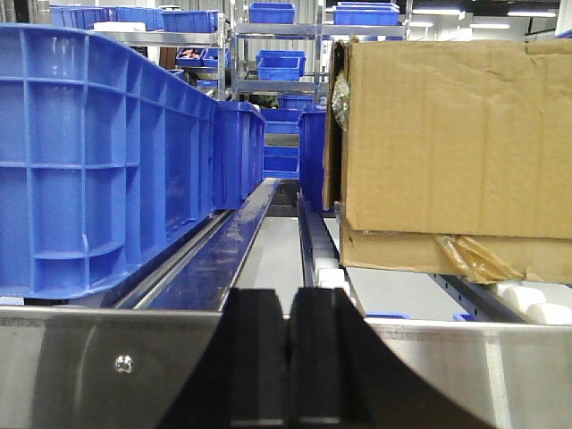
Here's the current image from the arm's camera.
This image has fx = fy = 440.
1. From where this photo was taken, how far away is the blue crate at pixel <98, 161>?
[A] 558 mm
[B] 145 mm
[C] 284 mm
C
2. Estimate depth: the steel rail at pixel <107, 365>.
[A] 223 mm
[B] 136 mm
A
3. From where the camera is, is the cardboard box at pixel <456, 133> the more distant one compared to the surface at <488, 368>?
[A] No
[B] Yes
B
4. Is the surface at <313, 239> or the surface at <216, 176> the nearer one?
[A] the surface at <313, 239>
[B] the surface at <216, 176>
A
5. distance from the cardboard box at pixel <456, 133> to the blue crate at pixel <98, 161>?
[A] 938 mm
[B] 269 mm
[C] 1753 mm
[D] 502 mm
B
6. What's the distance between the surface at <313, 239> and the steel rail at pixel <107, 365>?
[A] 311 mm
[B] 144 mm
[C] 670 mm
A
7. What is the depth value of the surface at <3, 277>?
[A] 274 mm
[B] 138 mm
A
